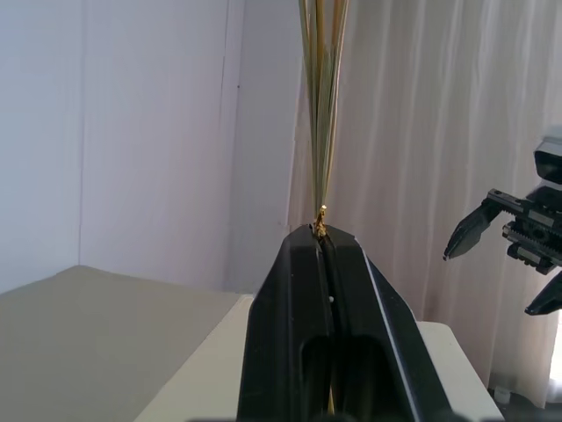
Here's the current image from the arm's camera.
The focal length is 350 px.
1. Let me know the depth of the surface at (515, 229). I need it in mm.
262 mm
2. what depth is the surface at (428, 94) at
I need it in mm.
1144 mm
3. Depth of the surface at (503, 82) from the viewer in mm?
1089 mm
